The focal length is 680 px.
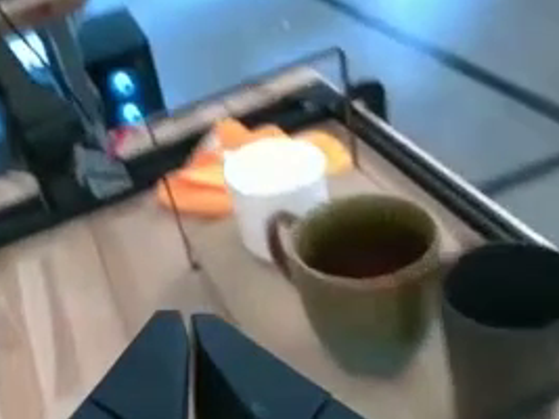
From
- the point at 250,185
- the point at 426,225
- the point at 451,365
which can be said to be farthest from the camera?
the point at 250,185

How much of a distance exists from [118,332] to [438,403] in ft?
1.032

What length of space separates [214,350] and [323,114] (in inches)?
32.70

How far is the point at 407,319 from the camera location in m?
0.491

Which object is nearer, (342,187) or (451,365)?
(451,365)

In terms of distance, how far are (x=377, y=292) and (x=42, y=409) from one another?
0.337 meters

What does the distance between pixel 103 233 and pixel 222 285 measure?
0.229 meters

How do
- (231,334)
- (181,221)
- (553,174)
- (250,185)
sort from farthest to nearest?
1. (553,174)
2. (181,221)
3. (250,185)
4. (231,334)

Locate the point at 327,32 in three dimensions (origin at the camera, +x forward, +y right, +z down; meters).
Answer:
(3.172, 0.197, -0.788)

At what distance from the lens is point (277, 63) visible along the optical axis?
3.015 m

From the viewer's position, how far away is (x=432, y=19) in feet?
10.220

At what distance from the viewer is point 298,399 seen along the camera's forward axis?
0.078 meters

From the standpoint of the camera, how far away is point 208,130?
0.914 m

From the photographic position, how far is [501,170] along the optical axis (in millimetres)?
2218

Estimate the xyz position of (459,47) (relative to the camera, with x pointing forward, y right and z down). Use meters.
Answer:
(2.887, 0.683, -0.634)

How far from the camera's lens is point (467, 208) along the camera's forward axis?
0.721 m

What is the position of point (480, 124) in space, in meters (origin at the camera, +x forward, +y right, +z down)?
(2.428, 0.640, -0.276)

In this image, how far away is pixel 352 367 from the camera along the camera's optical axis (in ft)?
1.785

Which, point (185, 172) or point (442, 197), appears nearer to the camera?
point (442, 197)

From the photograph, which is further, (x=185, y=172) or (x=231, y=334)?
(x=185, y=172)

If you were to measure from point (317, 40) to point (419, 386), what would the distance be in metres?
2.749

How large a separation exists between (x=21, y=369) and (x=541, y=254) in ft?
1.554

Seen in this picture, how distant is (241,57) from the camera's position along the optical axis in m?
3.131
